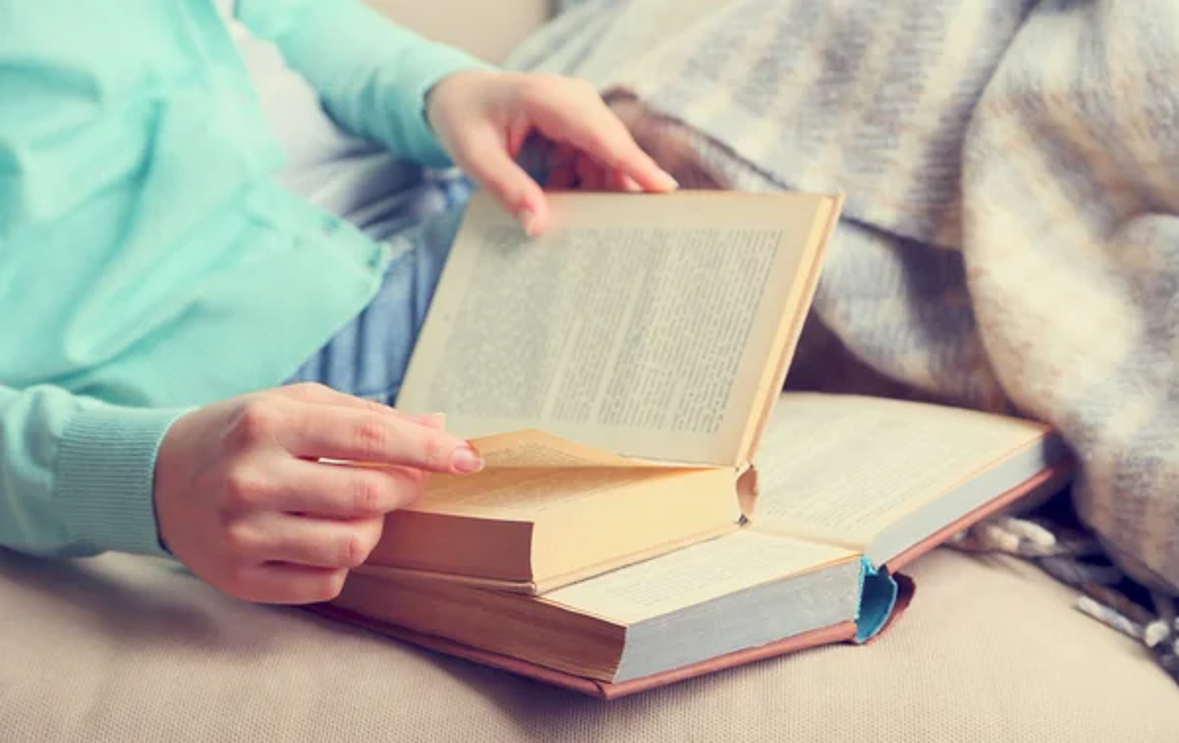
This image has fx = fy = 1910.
the open book at (747, 571) major axis length	12.6 inches.
